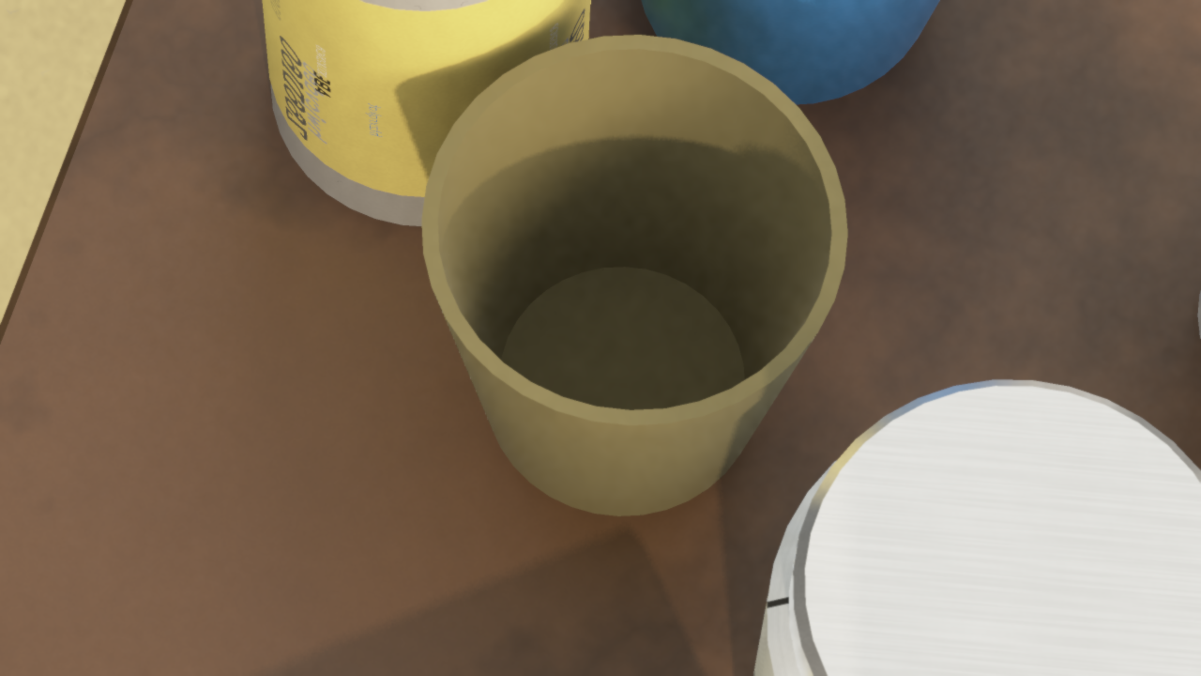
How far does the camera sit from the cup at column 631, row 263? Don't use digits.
Ninety-three centimetres.

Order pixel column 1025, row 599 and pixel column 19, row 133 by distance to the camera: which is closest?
Pixel column 1025, row 599.

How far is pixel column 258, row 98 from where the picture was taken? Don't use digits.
Ninety-five centimetres.

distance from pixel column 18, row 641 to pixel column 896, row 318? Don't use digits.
Nineteen centimetres.

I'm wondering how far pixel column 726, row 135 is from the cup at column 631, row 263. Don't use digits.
Six centimetres.

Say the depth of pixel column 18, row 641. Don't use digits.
Ninety centimetres.

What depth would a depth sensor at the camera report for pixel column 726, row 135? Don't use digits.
Eighty-eight centimetres.

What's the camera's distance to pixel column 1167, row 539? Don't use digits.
Eighty-one centimetres.

